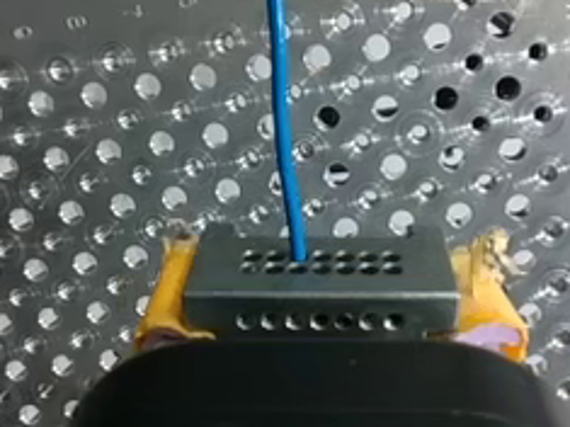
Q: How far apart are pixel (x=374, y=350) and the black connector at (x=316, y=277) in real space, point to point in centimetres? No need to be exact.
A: 3 cm
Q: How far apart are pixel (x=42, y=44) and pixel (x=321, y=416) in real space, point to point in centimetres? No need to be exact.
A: 22 cm
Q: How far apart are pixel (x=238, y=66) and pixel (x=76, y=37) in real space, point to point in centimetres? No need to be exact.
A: 6 cm
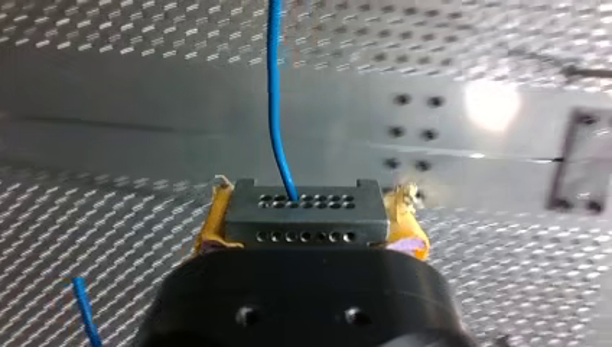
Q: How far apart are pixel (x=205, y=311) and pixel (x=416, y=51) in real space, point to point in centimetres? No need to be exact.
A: 37 cm
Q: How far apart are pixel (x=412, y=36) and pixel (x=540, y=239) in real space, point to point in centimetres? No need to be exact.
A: 24 cm
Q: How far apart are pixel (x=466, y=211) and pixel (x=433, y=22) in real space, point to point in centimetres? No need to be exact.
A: 18 cm
